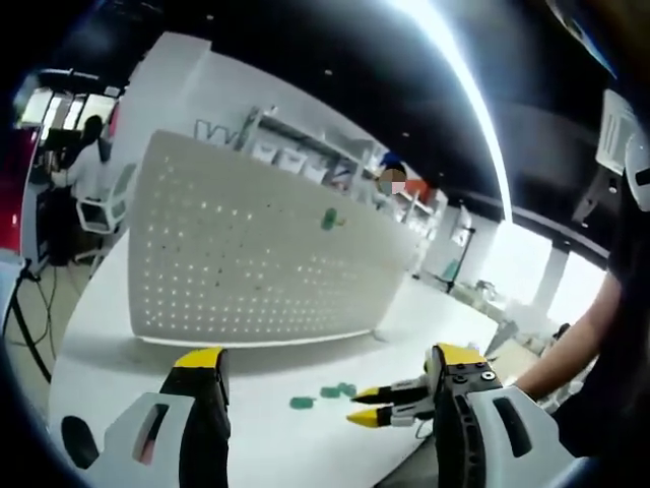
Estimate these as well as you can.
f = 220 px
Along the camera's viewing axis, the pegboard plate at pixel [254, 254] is 36 centimetres out.
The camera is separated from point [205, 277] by 32 centimetres.
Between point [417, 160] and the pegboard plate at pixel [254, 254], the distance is 417 centimetres.
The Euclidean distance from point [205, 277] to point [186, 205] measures 12 centimetres.
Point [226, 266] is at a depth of 34 centimetres.
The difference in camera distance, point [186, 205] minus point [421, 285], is -157 centimetres.
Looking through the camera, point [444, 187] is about 435 centimetres away.
